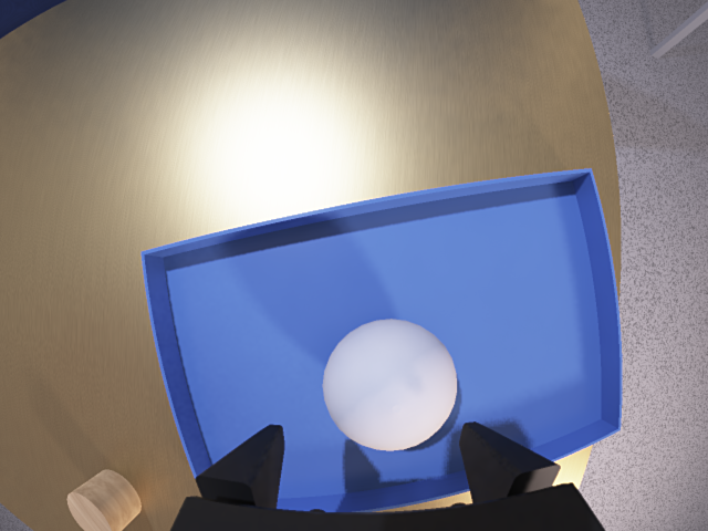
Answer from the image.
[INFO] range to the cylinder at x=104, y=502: 6 in
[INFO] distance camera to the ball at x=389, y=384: 5 in
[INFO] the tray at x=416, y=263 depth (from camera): 8 in
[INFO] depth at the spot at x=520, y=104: 8 in
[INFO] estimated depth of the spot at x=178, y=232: 8 in
